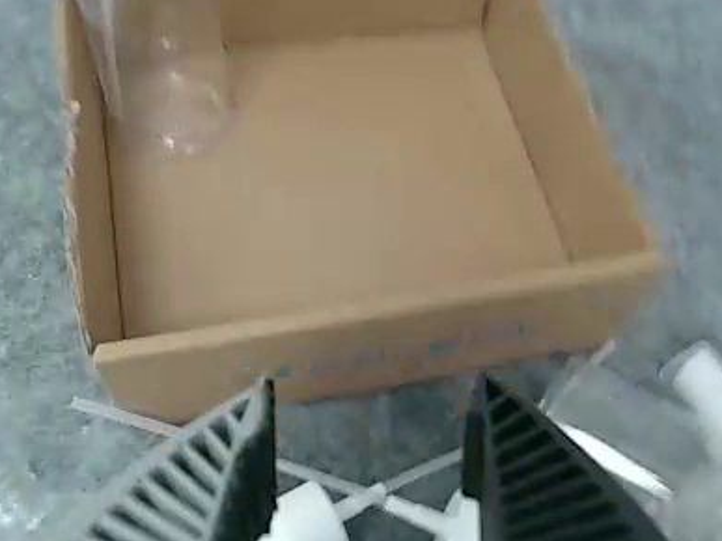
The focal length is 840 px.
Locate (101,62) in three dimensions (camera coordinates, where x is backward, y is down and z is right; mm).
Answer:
(-302, -74, -92)

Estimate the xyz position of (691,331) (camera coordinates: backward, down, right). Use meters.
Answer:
(-0.313, 0.023, 0.123)

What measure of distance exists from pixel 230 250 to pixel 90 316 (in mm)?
73

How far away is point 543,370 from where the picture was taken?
0.976 feet

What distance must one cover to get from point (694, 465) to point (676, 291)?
0.075m

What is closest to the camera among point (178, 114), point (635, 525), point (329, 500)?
point (635, 525)

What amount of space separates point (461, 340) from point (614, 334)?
64 mm

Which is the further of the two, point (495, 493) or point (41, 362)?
point (41, 362)

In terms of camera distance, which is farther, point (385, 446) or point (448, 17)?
point (448, 17)

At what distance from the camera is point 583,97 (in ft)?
0.968

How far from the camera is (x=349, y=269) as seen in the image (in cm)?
31.0

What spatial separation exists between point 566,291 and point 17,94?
22.4 centimetres

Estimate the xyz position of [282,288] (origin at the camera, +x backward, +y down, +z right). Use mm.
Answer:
(-304, 6, -28)

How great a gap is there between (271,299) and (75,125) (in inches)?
3.43

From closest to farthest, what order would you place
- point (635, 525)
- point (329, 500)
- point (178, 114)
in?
point (635, 525) < point (329, 500) < point (178, 114)

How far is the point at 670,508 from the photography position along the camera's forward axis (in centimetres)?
25.9

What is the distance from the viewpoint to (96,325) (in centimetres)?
25.0

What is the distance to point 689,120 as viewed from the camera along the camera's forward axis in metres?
0.362

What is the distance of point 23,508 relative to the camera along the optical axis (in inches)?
10.05

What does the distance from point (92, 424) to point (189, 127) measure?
12.0 cm

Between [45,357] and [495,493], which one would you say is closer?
[495,493]

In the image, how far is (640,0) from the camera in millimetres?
394

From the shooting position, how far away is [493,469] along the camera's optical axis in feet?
0.338
